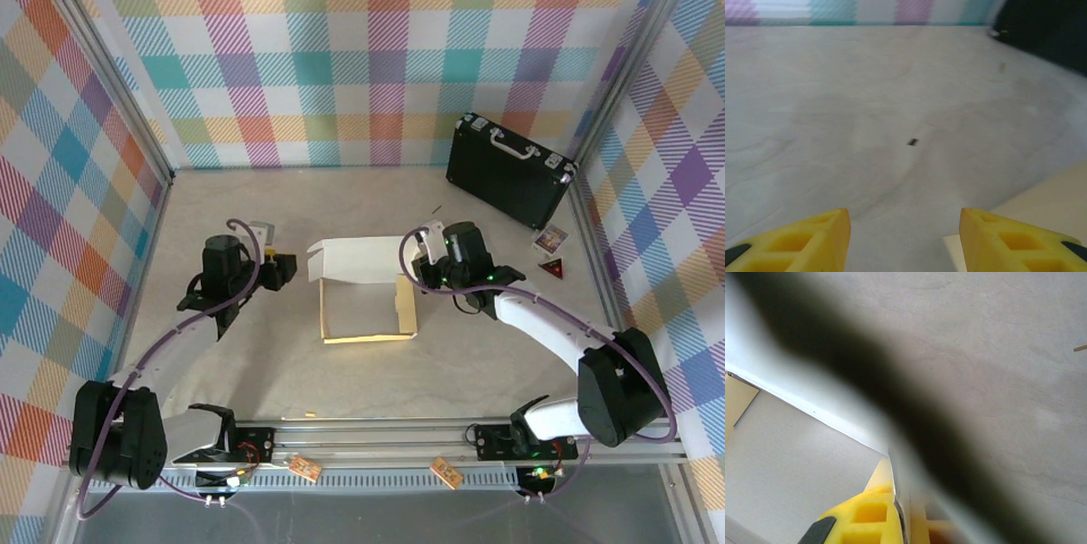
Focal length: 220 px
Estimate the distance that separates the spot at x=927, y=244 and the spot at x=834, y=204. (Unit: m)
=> 0.110 meters
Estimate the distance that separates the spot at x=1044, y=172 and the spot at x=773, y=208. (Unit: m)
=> 0.365 meters
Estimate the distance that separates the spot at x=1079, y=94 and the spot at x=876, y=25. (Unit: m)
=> 0.466 meters
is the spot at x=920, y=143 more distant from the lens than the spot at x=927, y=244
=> Yes
